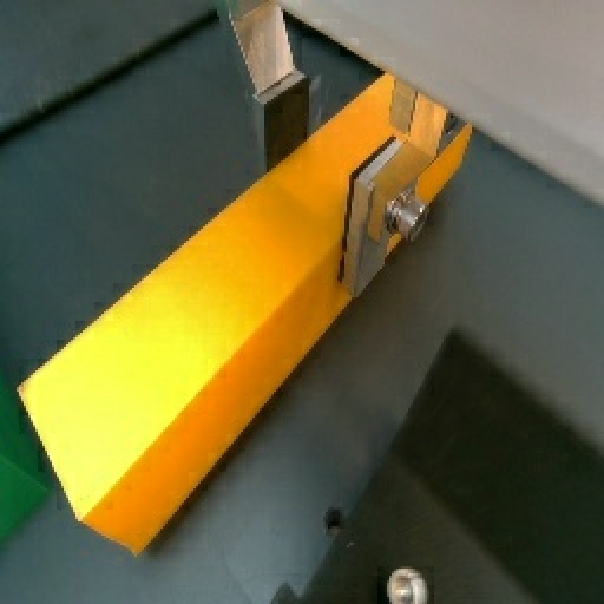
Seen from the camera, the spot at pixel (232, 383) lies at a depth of 109 mm.
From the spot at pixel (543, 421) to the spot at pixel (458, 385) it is 24 mm.
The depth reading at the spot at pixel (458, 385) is 118 mm.
